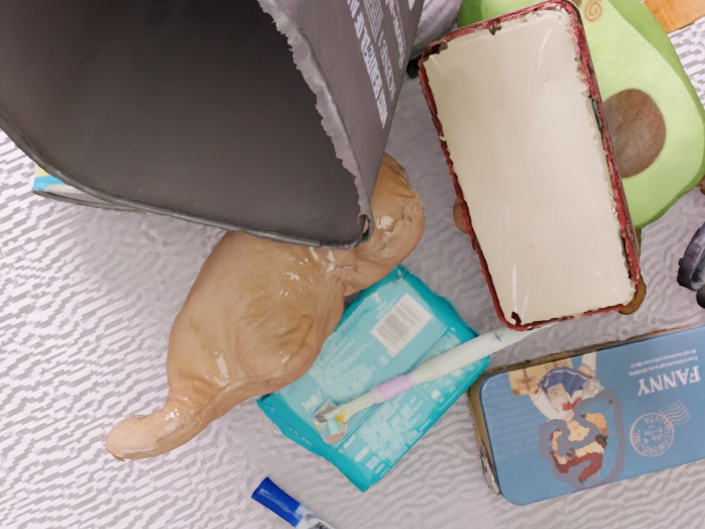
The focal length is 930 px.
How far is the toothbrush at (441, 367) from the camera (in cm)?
56.0
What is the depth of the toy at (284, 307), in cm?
53.6
